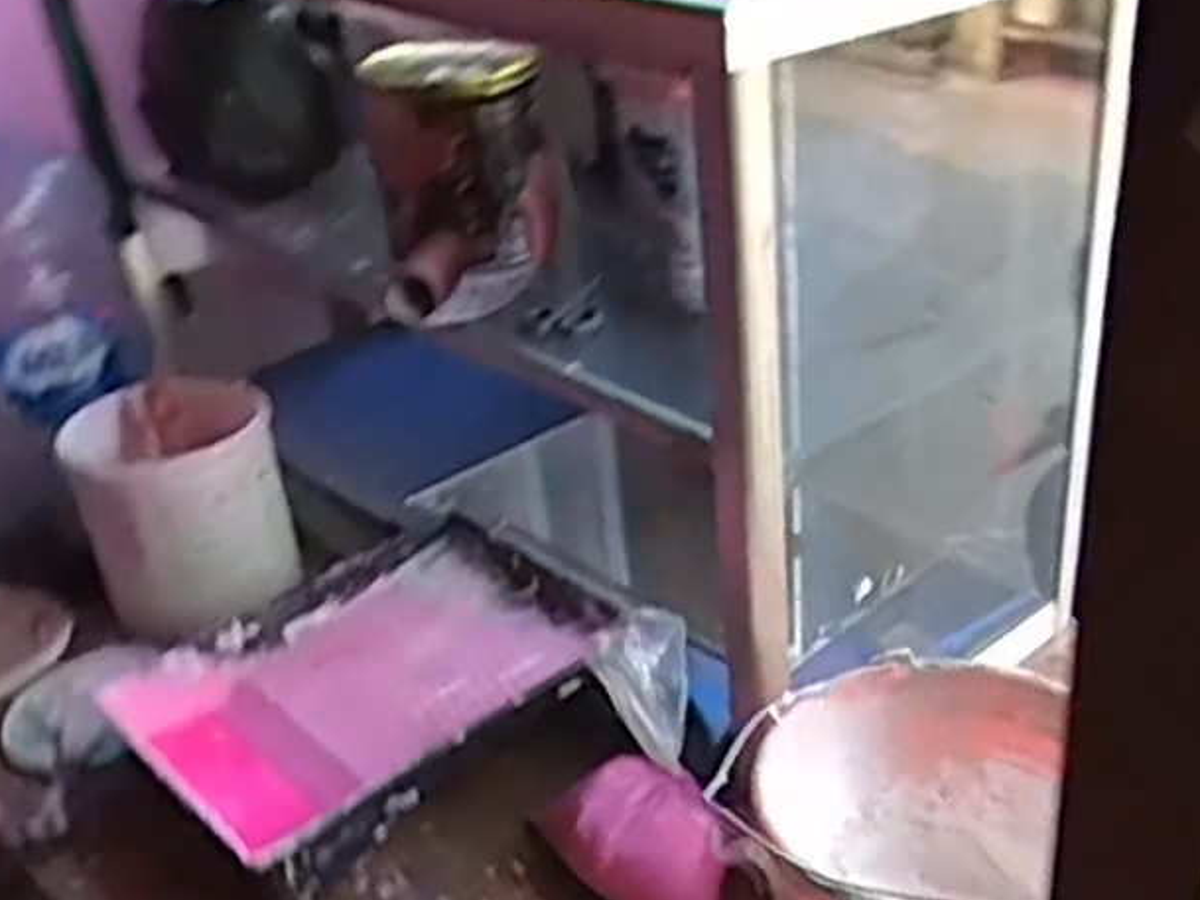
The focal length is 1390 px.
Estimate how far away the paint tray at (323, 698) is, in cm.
115.2
